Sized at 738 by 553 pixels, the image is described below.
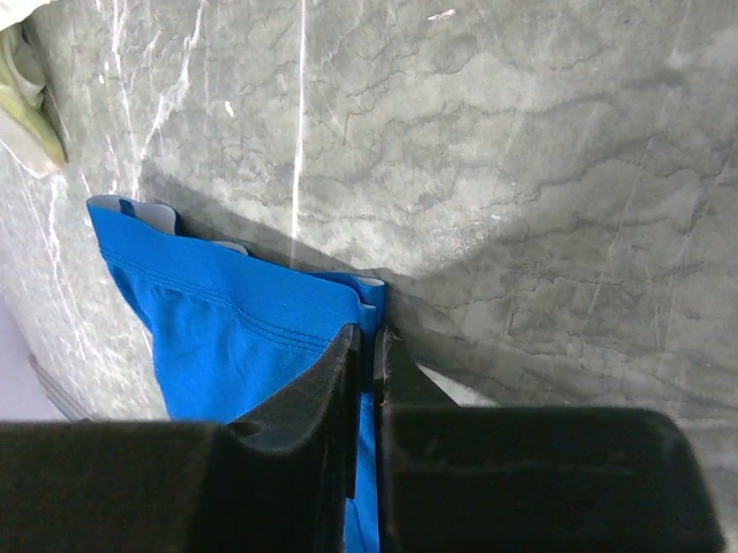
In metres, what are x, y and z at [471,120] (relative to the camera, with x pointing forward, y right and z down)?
(0.105, 0.022, -0.033)

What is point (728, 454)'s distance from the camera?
0.095m

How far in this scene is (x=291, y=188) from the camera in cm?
15.7

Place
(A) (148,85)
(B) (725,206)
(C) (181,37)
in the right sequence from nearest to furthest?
(B) (725,206) → (C) (181,37) → (A) (148,85)

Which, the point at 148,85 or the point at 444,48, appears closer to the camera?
the point at 444,48

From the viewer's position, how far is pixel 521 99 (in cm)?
9.5

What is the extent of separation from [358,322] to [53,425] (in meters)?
0.119

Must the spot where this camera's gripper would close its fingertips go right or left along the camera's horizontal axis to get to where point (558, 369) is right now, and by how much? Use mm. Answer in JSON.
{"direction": "right", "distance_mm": 43}

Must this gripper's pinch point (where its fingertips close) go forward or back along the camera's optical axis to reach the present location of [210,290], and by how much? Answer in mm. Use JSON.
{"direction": "forward", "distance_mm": 50}

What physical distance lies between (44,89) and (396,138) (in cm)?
23.3

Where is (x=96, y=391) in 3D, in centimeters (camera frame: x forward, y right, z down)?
(52.2, -27.7, 11.7)

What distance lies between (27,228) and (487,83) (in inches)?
17.87

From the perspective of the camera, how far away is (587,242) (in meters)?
0.098

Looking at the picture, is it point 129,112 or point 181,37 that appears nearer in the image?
point 181,37

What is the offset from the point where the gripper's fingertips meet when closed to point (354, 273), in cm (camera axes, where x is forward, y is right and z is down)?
(0.3, -0.6, -1.9)

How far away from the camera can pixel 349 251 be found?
0.150m

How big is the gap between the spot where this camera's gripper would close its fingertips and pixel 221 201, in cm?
8.4

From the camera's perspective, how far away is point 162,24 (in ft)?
0.556

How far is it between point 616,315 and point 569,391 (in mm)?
25

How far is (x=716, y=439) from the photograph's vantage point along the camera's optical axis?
0.095 m

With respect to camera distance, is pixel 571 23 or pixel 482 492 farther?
pixel 571 23

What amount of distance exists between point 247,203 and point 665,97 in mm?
135

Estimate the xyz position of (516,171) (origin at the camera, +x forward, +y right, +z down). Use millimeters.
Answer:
(102, 31, -22)

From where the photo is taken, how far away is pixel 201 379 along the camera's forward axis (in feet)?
0.780

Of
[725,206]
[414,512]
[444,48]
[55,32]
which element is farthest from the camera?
[55,32]

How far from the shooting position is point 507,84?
96mm
